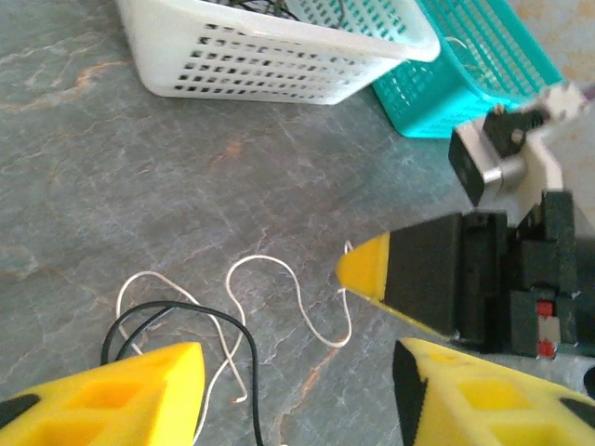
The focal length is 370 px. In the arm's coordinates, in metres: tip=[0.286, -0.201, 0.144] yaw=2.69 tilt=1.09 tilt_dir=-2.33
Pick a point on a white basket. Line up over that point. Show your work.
White basket: pixel (197, 48)
Spot straight below the gripper: (174, 405)
Gap right in the picture ≈ -0.036 m, after correcting for the viewing angle (in raw pixels, the point is right of the landing spot)
Gap up in the picture ≈ 0.188 m
Picture right, in the arm's axes = (cos(yaw), sin(yaw)) = (cos(2.69), sin(2.69)) = (-0.900, 0.436)
Picture up, in the arm's axes = (-sin(yaw), cos(yaw)) = (-0.436, -0.900)
Move = gap right · picture right + gap up · picture up = -0.036 · (-0.900, 0.436) + 0.188 · (-0.436, -0.900) = (-0.050, -0.185) m
Goal = tip + move = (0.286, -0.201) + (-0.050, -0.185) = (0.236, -0.386) m
Length of the move = √((-0.050)² + (-0.185)²) = 0.192 m
Lined up already (within 0.02 m)? 0.192 ≥ 0.02, so no
